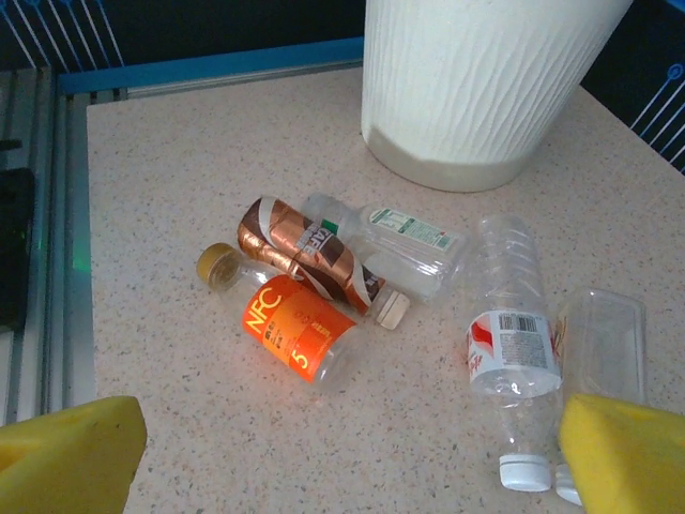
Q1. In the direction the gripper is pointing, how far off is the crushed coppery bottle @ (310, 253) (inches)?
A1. Around 10.1 in.

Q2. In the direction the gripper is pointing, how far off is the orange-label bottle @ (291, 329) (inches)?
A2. Around 7.4 in.

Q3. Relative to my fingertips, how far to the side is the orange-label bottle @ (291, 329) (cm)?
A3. Left by 4.1 cm.

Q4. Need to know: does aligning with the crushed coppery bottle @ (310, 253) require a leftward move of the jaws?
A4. Yes.

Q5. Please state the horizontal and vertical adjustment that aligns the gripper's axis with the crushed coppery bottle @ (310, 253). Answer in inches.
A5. Left by 1.2 in / down by 3.1 in.

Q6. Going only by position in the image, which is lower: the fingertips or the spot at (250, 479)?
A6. The spot at (250, 479).

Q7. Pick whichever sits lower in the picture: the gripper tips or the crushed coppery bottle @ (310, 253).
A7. The gripper tips.

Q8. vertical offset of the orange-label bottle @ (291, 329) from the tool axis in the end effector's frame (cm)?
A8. Down by 11.0 cm.

